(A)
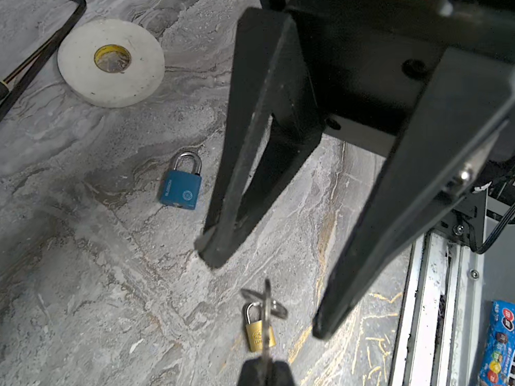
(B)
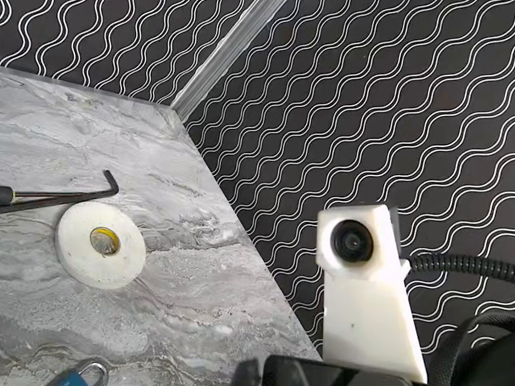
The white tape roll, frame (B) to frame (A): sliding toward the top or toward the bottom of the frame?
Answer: toward the top
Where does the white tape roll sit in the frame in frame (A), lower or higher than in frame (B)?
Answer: higher
